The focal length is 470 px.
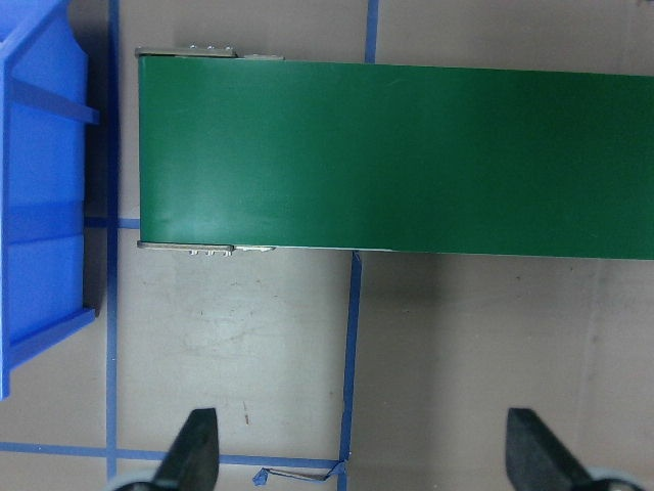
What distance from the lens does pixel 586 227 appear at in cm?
39.5

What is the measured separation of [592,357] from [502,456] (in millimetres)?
137

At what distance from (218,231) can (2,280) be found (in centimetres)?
15.3

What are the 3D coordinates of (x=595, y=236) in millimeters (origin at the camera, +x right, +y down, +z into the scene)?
(222, -9, 396)

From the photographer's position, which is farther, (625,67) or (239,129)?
(625,67)

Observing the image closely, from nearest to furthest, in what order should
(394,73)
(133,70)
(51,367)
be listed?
(394,73) → (133,70) → (51,367)

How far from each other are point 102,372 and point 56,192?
7.42 inches

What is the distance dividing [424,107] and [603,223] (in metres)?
0.178

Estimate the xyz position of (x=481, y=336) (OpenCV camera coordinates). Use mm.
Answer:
(153, 89, 476)

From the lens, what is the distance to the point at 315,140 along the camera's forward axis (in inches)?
15.16

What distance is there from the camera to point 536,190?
39.2 cm

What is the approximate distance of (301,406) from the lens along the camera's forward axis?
483 mm

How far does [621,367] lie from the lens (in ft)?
1.582

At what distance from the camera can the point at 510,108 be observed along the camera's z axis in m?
0.384

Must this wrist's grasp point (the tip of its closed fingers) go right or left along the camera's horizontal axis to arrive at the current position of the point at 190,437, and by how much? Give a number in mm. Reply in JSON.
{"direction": "left", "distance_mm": 49}

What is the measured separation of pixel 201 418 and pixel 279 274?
0.332 m

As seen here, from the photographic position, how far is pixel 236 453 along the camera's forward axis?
0.488m

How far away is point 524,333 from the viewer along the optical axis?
0.477 m

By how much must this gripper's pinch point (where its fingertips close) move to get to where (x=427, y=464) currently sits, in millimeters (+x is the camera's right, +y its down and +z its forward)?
(89, 168, 332)

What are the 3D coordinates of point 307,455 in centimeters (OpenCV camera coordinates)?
(-2.3, 21.5, 48.9)

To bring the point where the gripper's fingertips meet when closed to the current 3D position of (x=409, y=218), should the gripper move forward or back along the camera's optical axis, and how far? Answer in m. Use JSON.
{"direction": "forward", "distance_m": 0.233}

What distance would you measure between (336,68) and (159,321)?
293 mm

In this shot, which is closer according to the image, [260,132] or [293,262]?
[260,132]

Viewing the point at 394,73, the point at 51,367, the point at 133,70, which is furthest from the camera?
the point at 51,367

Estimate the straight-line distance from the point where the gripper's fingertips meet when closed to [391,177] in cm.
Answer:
25.9

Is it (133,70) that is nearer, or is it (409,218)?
(409,218)

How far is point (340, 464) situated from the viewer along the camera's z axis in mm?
490
